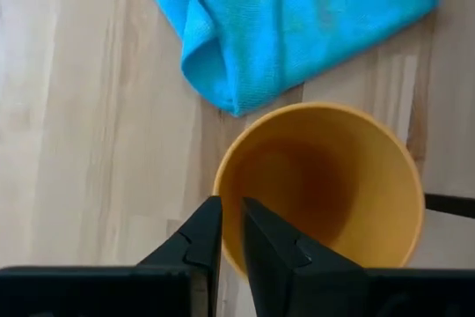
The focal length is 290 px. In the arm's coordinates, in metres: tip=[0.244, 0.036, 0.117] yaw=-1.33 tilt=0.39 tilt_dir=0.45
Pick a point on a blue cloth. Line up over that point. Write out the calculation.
Blue cloth: at (262, 43)
Going straight down, the gripper lands at: (235, 188)
Offset right in the picture ~ 0.021 m
Offset up in the picture ~ 0.112 m
Picture right, in the arm's axes = (cos(yaw), sin(yaw)) = (cos(-1.33), sin(-1.33)) = (0.238, -0.971)
Picture up, in the arm's axes = (-sin(yaw), cos(yaw)) = (0.971, 0.238)
Move = offset right * picture right + offset up * picture up = 0.021 * (0.238, -0.971) + 0.112 * (0.971, 0.238) = (0.114, 0.006) m
Target = tip + move = (0.244, 0.036) + (0.114, 0.006) = (0.358, 0.042) m
Length of the move = sqrt(0.114**2 + 0.006**2) = 0.114 m
Lined up before moving (within 0.02 m)? 0.114 >= 0.02, so no
